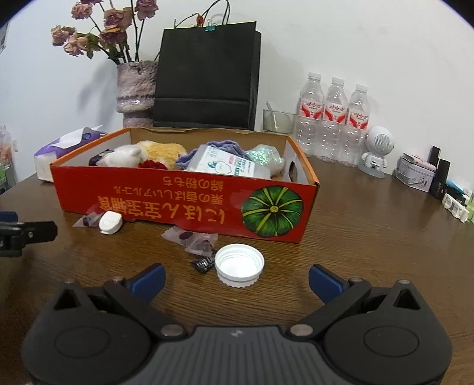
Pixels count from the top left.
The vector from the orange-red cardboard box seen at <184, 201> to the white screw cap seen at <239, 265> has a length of 8.5 centimetres.
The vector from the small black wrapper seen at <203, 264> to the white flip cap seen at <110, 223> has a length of 12.1 centimetres.
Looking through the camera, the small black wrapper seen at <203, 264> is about 18.5 centimetres away.
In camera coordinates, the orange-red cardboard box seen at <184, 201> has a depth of 21.3 centimetres.
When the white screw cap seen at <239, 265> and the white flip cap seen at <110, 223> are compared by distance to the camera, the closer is the white screw cap.
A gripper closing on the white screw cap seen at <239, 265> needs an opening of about 4.0 centimetres.
